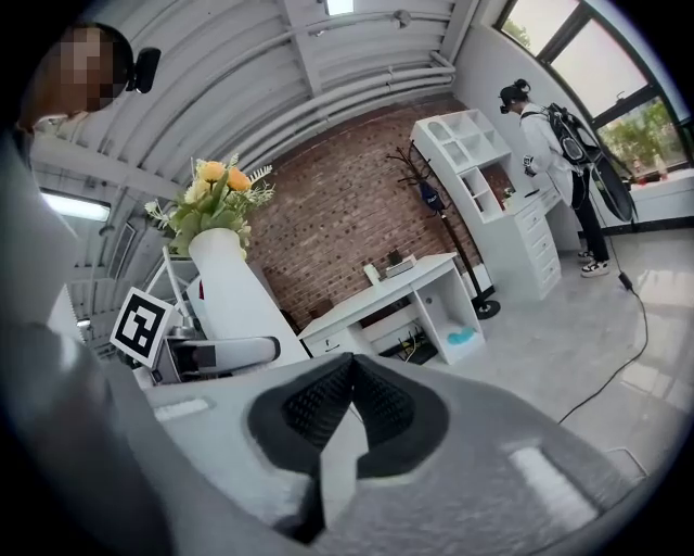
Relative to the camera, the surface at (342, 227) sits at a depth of 1.63 m.
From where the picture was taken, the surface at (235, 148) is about 1.34 m away.
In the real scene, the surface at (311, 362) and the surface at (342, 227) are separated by 1.63 m, point to point.
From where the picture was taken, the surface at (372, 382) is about 0.08 m away.
